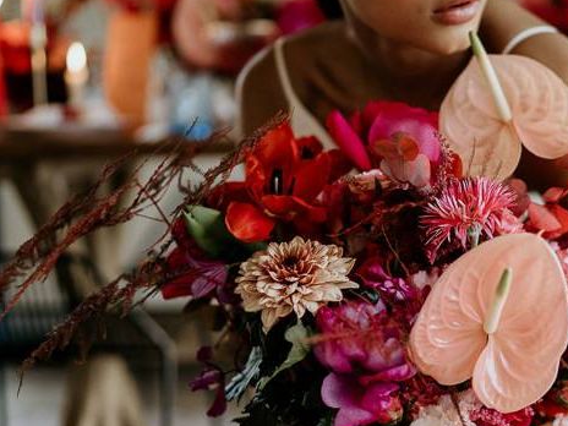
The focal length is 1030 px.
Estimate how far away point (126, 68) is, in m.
2.643
